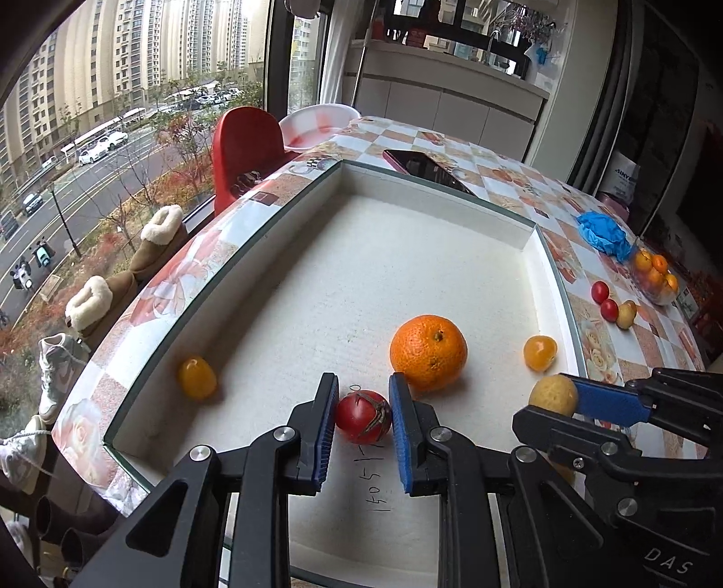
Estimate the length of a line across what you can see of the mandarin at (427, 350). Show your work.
Actual size ≈ 3.6 cm
Edge pixels: (401, 326), (457, 377)
Size in pixels = sqrt((457 - 401)^2 + (377 - 326)^2) = 76 px
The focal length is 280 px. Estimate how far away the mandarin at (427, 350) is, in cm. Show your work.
Depth = focal length * actual size / size in pixels = 280 * 3.6 / 76 = 13.3 cm
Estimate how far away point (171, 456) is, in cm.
9.5
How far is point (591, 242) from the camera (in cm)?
32.1
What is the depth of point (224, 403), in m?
0.12
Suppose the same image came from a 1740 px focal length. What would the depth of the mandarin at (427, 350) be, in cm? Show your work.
Depth = focal length * actual size / size in pixels = 1740 * 3.6 / 76 = 82.4 cm
